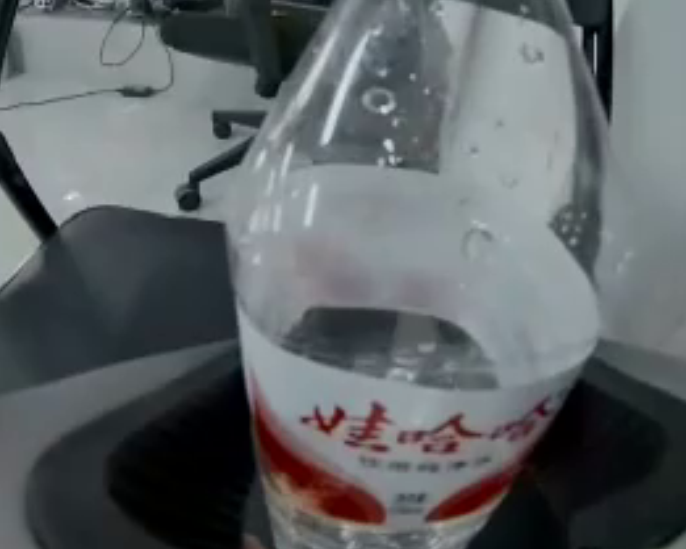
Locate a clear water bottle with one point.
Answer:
(419,274)

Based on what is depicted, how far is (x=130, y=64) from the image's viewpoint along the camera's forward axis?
1.36 m

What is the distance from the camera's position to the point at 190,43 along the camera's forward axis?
71.8cm

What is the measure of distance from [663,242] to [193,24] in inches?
34.92

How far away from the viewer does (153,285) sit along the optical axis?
0.29 m

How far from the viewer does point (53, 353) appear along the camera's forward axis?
0.24m

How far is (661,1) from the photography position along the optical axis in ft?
0.64

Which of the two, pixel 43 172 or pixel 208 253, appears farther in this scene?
pixel 43 172

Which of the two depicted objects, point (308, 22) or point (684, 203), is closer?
point (684, 203)

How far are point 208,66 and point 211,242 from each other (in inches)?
51.76

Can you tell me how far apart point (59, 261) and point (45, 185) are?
96.0 cm

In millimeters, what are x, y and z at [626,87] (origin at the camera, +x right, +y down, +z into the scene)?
(230, -138, 246)

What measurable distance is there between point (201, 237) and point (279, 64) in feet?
1.77

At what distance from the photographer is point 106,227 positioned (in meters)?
0.33

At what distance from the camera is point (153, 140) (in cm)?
120.1

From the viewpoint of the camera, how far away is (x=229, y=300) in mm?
289

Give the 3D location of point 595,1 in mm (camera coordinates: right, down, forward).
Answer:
(159, -163, 177)

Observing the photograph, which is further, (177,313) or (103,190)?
(103,190)
